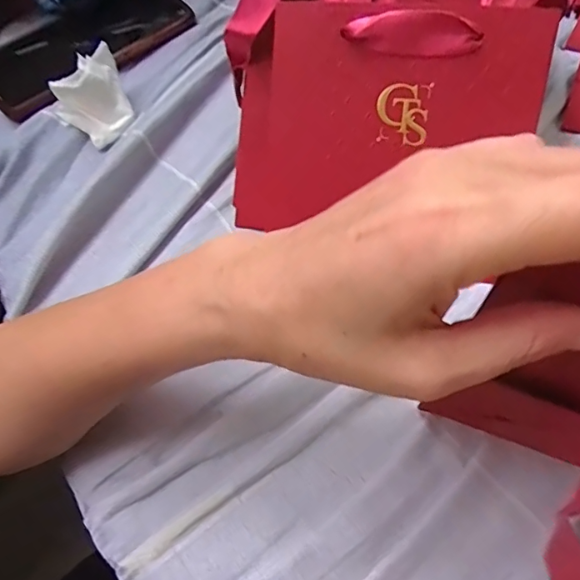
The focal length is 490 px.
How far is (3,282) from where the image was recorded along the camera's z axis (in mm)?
290

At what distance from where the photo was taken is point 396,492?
9.28 inches

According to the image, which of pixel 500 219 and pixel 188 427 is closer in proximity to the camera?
pixel 500 219

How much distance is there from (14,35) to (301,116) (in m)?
0.285

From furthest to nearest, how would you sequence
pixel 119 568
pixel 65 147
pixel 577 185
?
pixel 65 147
pixel 119 568
pixel 577 185

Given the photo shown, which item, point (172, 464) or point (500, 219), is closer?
point (500, 219)

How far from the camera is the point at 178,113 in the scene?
0.351 m

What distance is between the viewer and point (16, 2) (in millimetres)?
417

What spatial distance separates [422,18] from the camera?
0.239 meters

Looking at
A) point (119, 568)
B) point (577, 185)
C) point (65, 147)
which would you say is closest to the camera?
point (577, 185)

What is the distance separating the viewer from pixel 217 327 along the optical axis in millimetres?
166

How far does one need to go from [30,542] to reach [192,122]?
957mm

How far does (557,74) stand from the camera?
13.75 inches

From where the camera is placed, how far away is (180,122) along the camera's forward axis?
1.146 feet

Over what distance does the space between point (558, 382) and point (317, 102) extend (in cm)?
18.1

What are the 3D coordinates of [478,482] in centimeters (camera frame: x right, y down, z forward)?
(9.0, 9.2, 23.6)

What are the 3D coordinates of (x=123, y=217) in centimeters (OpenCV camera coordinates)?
(-10.7, -4.6, 31.8)

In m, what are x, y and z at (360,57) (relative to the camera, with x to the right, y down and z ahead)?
(0.036, -0.119, 0.252)

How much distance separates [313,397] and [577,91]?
0.277 metres

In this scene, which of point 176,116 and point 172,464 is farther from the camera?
point 176,116

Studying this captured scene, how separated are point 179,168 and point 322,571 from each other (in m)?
0.254

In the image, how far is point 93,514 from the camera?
0.240 metres

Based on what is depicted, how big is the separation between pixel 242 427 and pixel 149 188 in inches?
6.73
